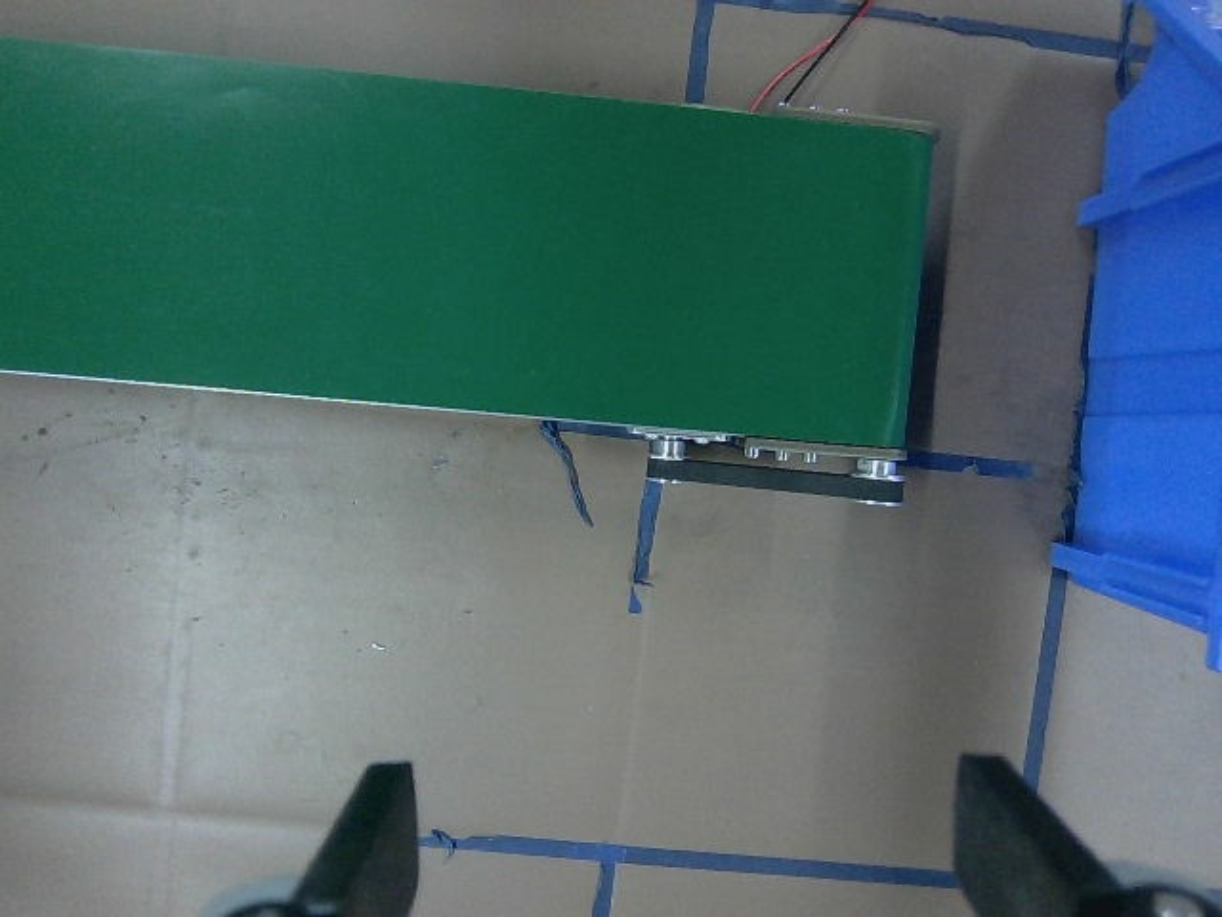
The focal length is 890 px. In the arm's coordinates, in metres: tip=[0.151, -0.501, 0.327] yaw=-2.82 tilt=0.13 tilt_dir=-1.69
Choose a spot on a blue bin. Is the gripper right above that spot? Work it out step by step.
Blue bin: pixel (1148, 533)
Where the gripper would land: (606, 568)
Offset right in the picture ≈ 0.261 m
Offset up in the picture ≈ 0.018 m
Picture right, in the arm's axes = (cos(yaw), sin(yaw)) = (cos(-2.82), sin(-2.82)) = (-0.949, -0.316)
Picture up, in the arm's axes = (-sin(yaw), cos(yaw)) = (0.316, -0.949)
Move = offset right × picture right + offset up × picture up = 0.261 × (-0.949, -0.316) + 0.018 × (0.316, -0.949) = (-0.242, -0.100) m
Target = tip + move = (0.151, -0.501) + (-0.242, -0.100) = (-0.091, -0.601) m
Length of the move = √((-0.242)² + (-0.100)²) = 0.262 m
Lined up (within 0.02 m)? 0.262 ≥ 0.02, so no
